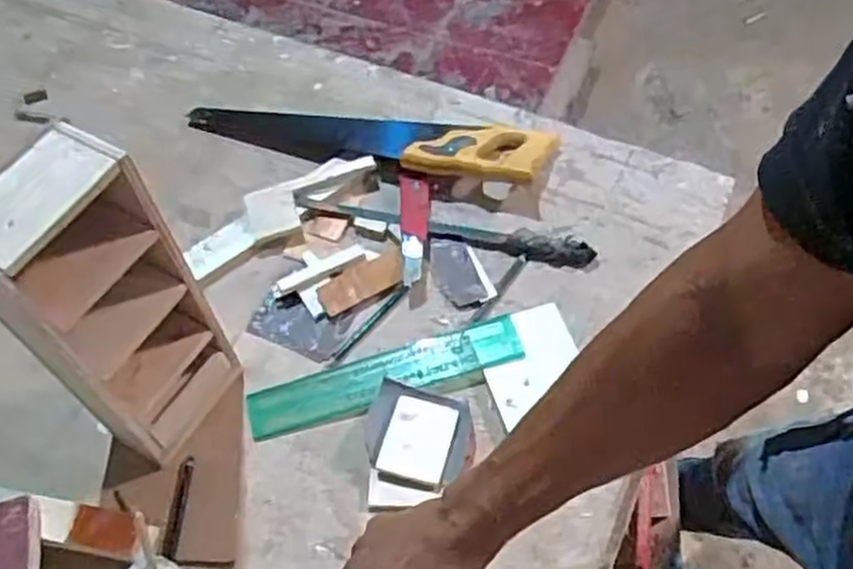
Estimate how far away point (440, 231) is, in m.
0.767
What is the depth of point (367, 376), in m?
0.684
